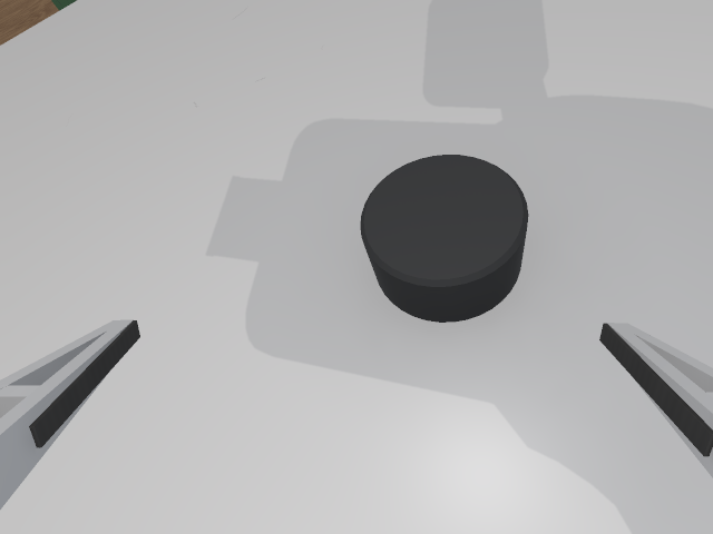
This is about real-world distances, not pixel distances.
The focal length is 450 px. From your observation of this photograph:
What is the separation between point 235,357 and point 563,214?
0.116 metres

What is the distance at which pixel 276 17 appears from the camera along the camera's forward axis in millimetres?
254

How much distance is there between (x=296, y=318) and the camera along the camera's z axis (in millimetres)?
149

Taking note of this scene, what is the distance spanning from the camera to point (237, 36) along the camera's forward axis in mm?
253

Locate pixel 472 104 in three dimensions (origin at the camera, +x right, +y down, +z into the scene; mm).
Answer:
(47, -66, 183)

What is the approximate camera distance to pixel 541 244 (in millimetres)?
143

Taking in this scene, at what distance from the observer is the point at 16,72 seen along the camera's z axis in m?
0.291

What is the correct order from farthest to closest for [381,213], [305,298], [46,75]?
[46,75] → [305,298] → [381,213]

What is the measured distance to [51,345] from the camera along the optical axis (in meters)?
0.166

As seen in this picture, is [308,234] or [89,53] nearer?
[308,234]

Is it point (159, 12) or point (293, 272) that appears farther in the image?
point (159, 12)

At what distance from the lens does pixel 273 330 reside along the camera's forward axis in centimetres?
14.8

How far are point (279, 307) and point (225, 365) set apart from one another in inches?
0.99

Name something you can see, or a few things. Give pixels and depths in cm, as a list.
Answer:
- cylinder [446,236]: 12.3 cm

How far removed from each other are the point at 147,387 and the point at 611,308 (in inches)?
5.69

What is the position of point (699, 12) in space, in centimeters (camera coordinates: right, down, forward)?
(13.8, -10.2, 18.1)

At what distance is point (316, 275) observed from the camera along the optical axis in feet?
0.512

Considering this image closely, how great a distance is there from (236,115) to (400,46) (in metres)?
0.084
